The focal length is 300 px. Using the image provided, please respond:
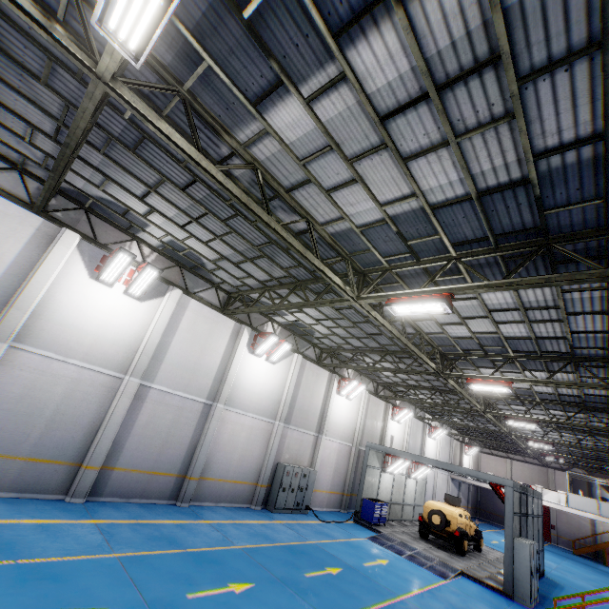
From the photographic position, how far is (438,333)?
42.1 feet

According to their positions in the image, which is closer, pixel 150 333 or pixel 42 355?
pixel 42 355

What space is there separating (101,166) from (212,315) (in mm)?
7315

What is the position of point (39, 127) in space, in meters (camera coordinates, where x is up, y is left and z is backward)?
(4.57, 6.82, -7.84)

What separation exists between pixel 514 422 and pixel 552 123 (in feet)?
59.9

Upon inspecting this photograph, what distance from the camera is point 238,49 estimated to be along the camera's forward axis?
493cm

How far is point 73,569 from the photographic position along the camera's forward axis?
6.63 meters

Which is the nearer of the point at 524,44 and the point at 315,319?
the point at 524,44

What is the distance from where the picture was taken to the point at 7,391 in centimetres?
910

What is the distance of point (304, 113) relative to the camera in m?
5.61

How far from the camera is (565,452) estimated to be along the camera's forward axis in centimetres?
3130

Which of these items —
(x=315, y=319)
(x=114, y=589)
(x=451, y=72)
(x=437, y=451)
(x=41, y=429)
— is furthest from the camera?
(x=437, y=451)

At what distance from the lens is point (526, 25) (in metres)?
3.79

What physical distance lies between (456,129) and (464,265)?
11.7ft

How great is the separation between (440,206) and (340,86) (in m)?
3.23

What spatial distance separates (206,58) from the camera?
16.8ft

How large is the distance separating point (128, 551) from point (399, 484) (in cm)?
1927

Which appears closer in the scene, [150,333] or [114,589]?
[114,589]

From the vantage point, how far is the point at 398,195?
22.2ft

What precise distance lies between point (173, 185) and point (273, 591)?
1128cm

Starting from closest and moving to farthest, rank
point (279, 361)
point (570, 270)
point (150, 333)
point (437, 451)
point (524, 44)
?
point (524, 44)
point (570, 270)
point (150, 333)
point (279, 361)
point (437, 451)

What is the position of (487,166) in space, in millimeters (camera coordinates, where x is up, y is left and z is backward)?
(2542, -3363, -5590)

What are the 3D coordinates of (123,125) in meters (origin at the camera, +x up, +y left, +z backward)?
(4.14, 4.19, -7.03)
